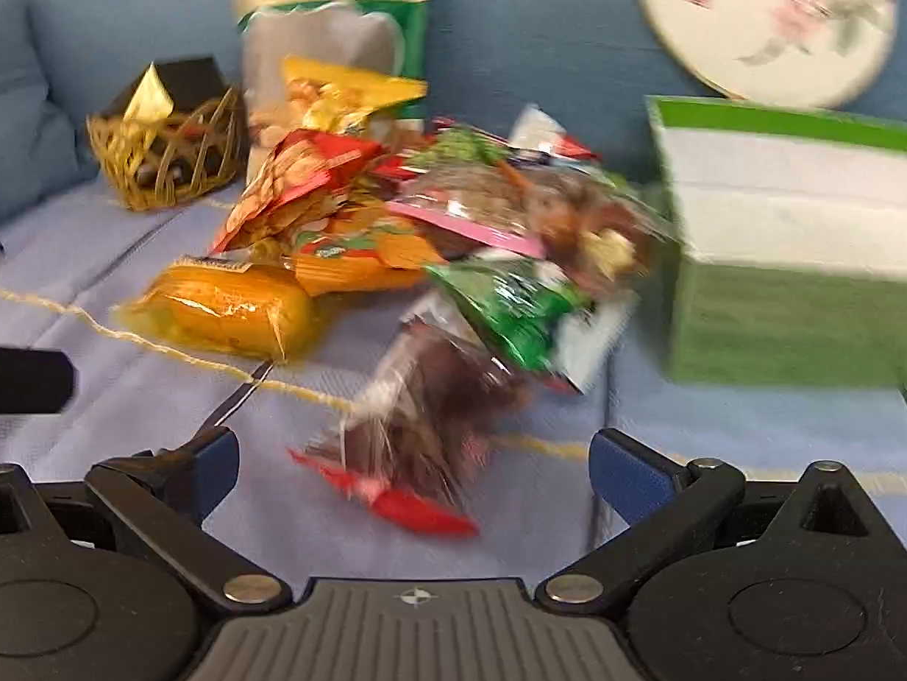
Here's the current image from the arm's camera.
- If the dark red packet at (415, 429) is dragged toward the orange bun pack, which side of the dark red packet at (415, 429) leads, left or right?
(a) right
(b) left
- (b) left
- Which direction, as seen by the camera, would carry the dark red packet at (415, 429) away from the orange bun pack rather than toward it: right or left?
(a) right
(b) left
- (a) right
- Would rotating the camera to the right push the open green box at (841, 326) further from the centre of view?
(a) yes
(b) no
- (b) no
